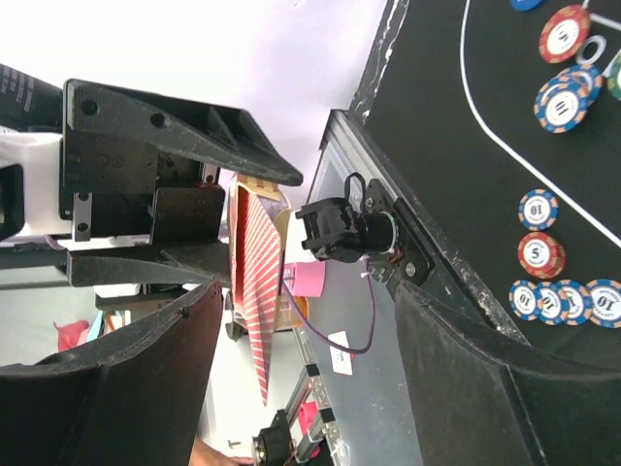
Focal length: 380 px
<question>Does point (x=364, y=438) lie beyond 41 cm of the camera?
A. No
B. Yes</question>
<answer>B</answer>
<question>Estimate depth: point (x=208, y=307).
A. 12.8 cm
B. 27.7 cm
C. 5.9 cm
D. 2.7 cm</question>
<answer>A</answer>
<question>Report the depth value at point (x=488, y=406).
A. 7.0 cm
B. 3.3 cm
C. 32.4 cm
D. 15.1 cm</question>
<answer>A</answer>
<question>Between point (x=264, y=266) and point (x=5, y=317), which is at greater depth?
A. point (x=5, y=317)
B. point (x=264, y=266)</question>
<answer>A</answer>
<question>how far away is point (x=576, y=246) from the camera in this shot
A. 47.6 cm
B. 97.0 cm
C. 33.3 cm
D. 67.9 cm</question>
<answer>C</answer>
